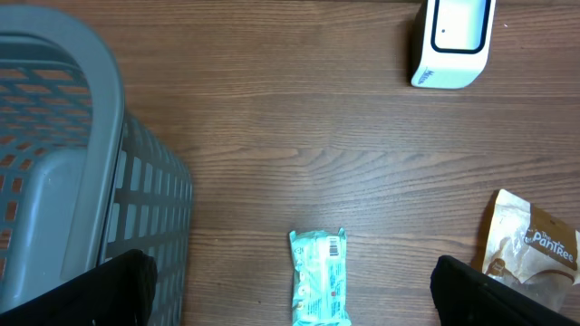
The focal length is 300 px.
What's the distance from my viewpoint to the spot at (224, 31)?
Approximately 0.477 metres.
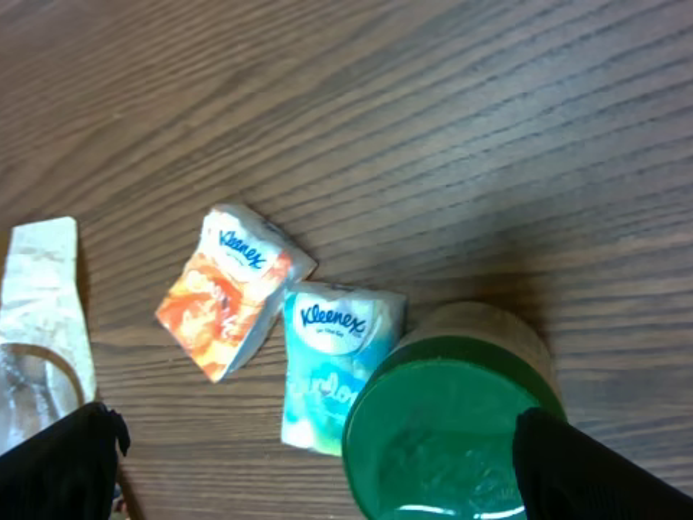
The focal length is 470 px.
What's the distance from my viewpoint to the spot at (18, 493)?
Approximately 0.064 metres.
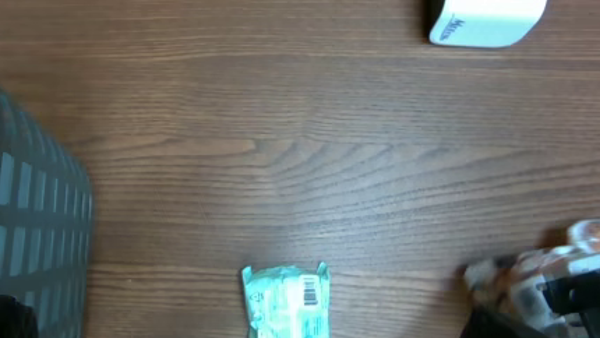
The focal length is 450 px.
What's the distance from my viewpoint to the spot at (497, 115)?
Approximately 0.468 metres.
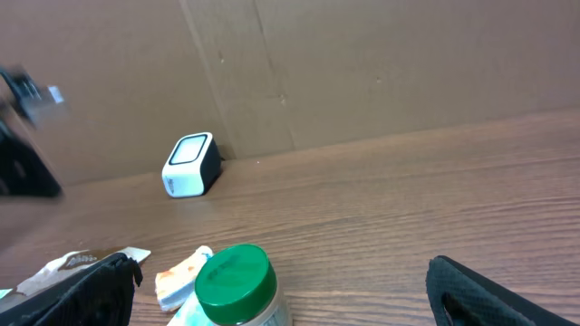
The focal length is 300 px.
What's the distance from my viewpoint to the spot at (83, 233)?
Approximately 0.565 metres.
